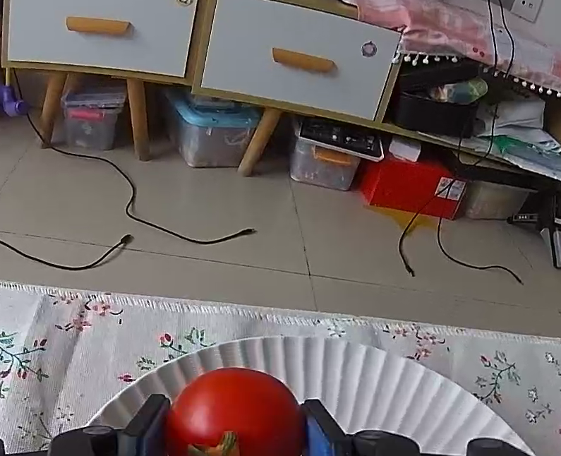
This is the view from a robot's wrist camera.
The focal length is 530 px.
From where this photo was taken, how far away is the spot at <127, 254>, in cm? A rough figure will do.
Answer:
approximately 85 cm
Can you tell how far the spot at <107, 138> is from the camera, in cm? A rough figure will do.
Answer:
approximately 108 cm
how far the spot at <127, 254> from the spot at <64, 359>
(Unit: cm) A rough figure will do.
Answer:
approximately 63 cm
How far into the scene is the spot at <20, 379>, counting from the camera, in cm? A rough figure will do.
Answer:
approximately 22 cm
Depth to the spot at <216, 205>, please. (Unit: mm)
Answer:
approximately 1036 mm
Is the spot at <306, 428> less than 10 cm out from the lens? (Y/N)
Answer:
N
